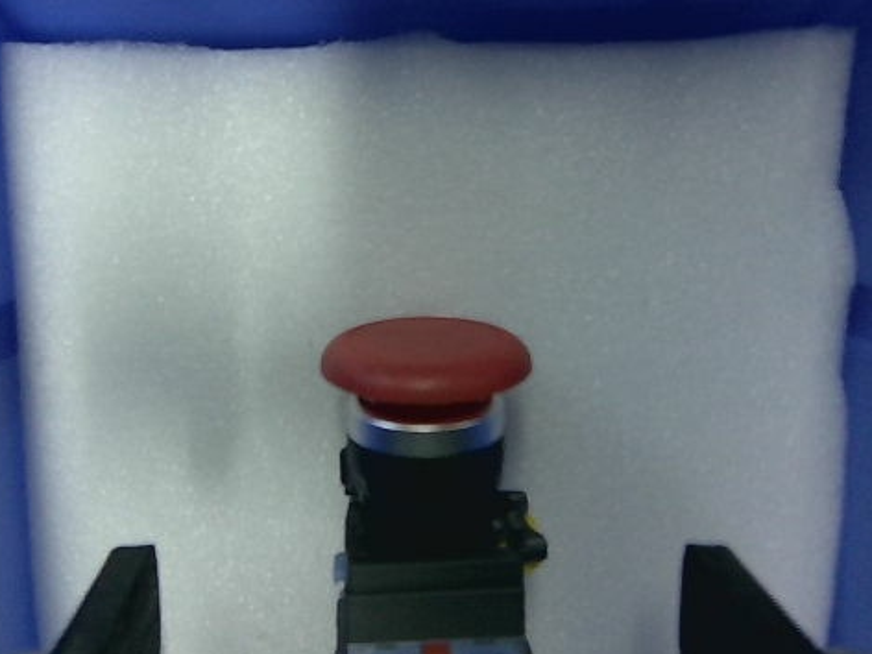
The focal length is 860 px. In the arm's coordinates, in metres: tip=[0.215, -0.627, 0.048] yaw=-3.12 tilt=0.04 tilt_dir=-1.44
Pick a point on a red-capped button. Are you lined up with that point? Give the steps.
Red-capped button: pixel (429, 492)
Where the gripper would land: (427, 561)
Offset right in the picture ≈ 0.000 m
Offset up in the picture ≈ 0.016 m
Picture right, in the arm's axes = (cos(yaw), sin(yaw)) = (cos(-3.12), sin(-3.12)) = (-1.000, -0.022)
Picture up, in the arm's axes = (-sin(yaw), cos(yaw)) = (0.022, -1.000)
Move = offset right · picture right + offset up · picture up = 0.000 · (-1.000, -0.022) + 0.016 · (0.022, -1.000) = (0.000, -0.016) m
Goal = tip + move = (0.215, -0.627) + (0.000, -0.016) = (0.215, -0.643) m
Distance to move = √(0.000² + (-0.016)²) = 0.016 m
Lined up (within 0.02 m)? 0.016 < 0.02, so yes
